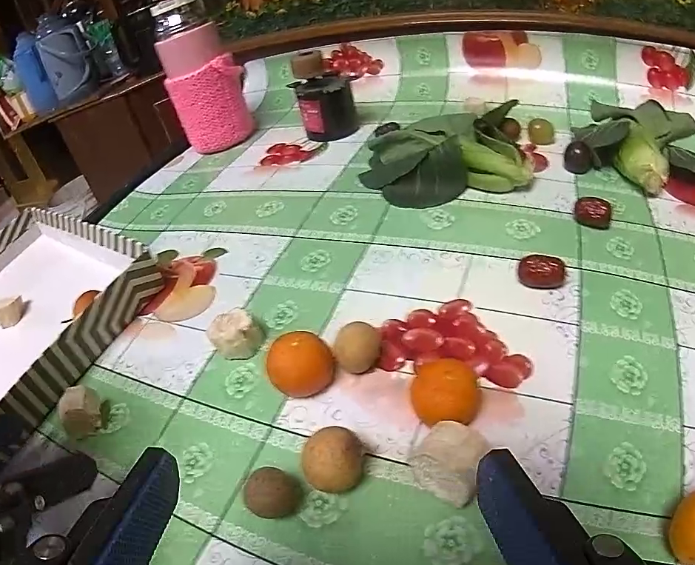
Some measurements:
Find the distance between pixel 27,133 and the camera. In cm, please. 159.4 cm
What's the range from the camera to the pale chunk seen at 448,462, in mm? 151 mm
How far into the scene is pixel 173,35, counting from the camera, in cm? 40.0 cm
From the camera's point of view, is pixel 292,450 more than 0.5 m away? no
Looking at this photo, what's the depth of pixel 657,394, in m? 0.176 m
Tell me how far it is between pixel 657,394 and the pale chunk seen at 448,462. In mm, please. 116 mm
